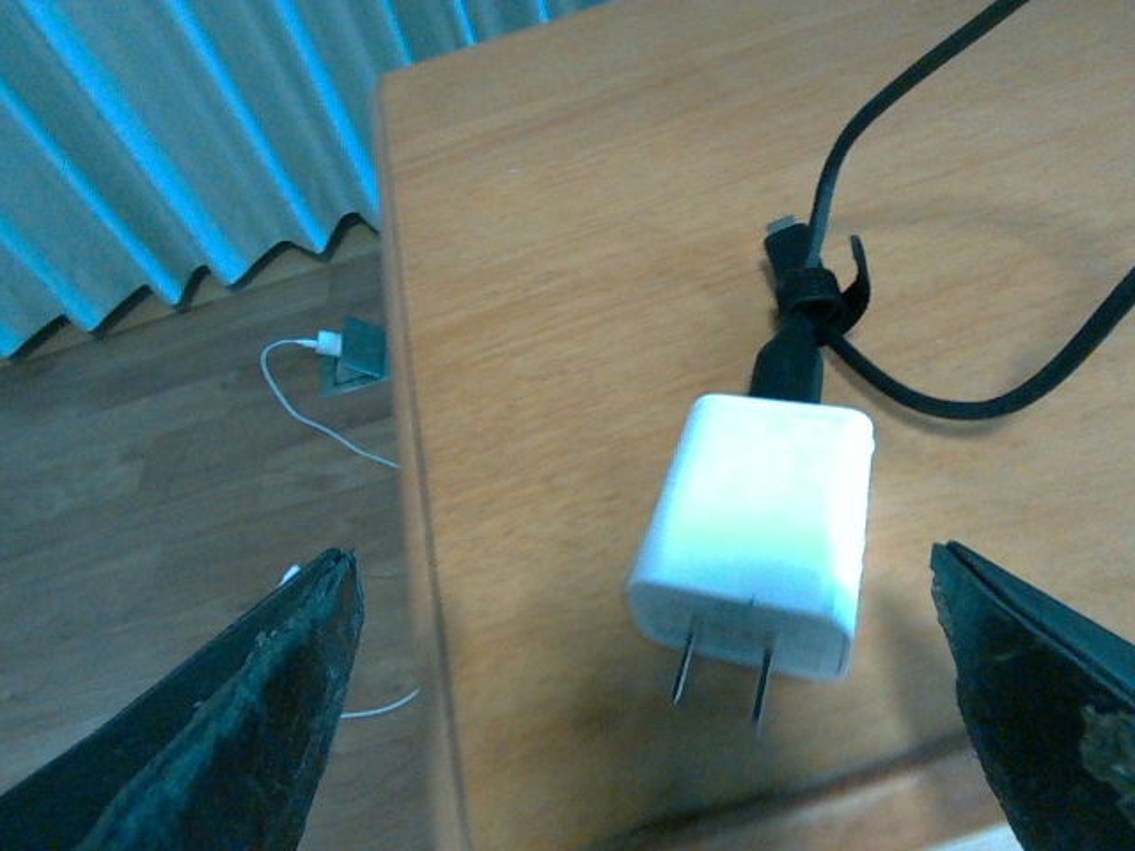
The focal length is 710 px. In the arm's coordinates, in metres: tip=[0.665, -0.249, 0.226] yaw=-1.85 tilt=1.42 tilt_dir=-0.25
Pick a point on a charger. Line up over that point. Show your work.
Charger: at (759, 534)
Going straight down, the gripper lands at: (667, 746)
Error right in the image ≈ 0.023 m
Error up in the image ≈ 0.019 m
Image right, in the arm's axes = (cos(yaw), sin(yaw)) = (cos(-1.85), sin(-1.85)) = (-0.276, -0.961)
Image up, in the arm's axes = (-sin(yaw), cos(yaw)) = (0.961, -0.276)
Move = error right × image right + error up × image up = 0.023 × (-0.276, -0.961) + 0.019 × (0.961, -0.276) = (0.012, -0.027) m
Goal = tip + move = (0.665, -0.249) + (0.012, -0.027) = (0.677, -0.276) m
Length of the move = √(0.012² + (-0.027)²) = 0.030 m
Lined up before the move (within 0.02 m)? 0.030 ≥ 0.02, so no
